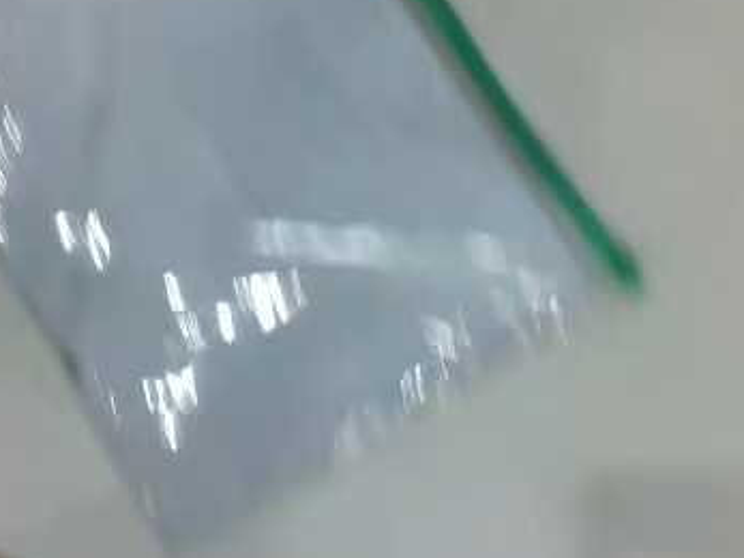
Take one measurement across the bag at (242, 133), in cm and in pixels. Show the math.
Real span ≈ 23.5 cm
Edge pixels: (8, 277), (451, 7)
Span in the image = √((451 − 8)² + (277 − 7)²) = 519 px
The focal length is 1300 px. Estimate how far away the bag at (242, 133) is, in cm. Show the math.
Distance = focal length × real span / span in the image = 1300 × 23.5 / 519 = 58.9 cm
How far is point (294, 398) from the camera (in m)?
0.57
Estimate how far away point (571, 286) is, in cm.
55.8
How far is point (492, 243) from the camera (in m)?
0.57
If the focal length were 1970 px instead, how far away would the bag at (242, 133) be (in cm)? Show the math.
Distance = focal length × real span / span in the image = 1970 × 23.5 / 519 = 89.2 cm
